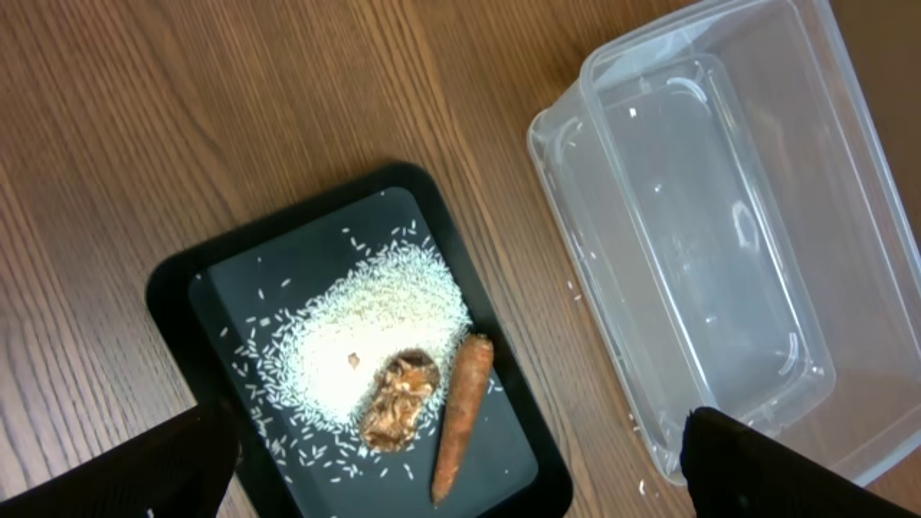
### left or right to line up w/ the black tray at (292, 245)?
left

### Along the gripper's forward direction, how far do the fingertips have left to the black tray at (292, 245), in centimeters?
22.3

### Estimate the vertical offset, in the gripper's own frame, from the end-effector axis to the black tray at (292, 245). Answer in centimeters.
6.0 down

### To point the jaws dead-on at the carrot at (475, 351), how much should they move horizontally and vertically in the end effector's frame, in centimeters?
0.9 right; 12.8 down

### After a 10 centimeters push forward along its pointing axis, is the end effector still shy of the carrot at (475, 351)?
Yes.

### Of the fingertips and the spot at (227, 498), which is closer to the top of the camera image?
The fingertips.

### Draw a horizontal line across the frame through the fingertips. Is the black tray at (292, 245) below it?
No.

